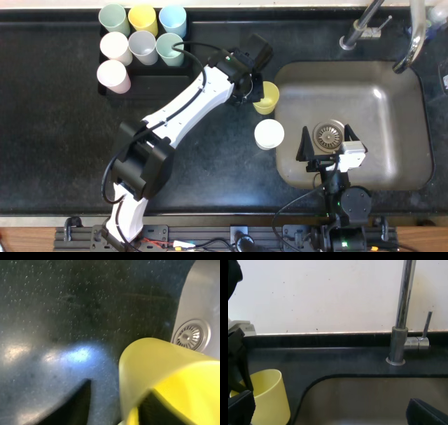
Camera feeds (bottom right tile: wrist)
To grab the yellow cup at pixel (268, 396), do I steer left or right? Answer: left
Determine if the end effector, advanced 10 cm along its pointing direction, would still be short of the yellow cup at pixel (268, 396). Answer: nope
